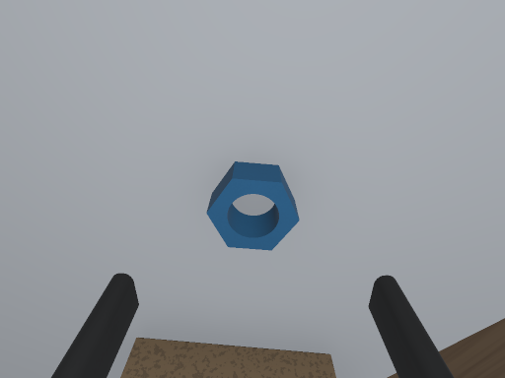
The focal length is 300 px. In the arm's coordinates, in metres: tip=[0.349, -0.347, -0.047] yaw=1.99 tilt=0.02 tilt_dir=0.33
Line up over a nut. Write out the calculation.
Nut: pixel (252, 225)
Where the gripper would land: (253, 244)
Offset right in the picture ≈ -0.001 m
Offset up in the picture ≈ 0.004 m
Picture right, in the arm's axes = (cos(yaw), sin(yaw)) = (cos(1.99), sin(1.99)) = (-0.407, 0.913)
Picture up, in the arm's axes = (-sin(yaw), cos(yaw)) = (-0.913, -0.407)
Move = offset right × picture right + offset up × picture up = -0.001 × (-0.407, 0.913) + 0.004 × (-0.913, -0.407) = (-0.003, -0.003) m
Goal = tip + move = (0.349, -0.347) + (-0.003, -0.003) = (0.346, -0.350) m
Length of the move = √((-0.003)² + (-0.003)²) = 0.004 m
Lined up before the move (within 0.02 m)? 0.004 < 0.02, so yes
